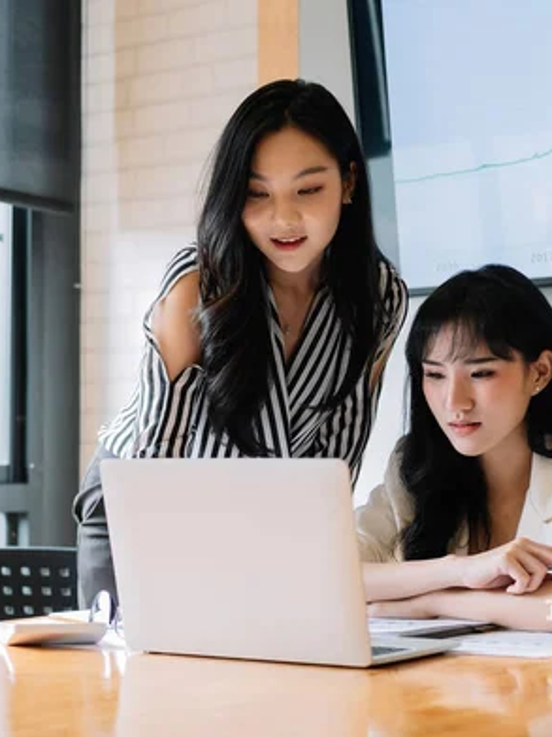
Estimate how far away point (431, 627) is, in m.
1.720
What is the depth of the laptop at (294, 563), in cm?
146.9
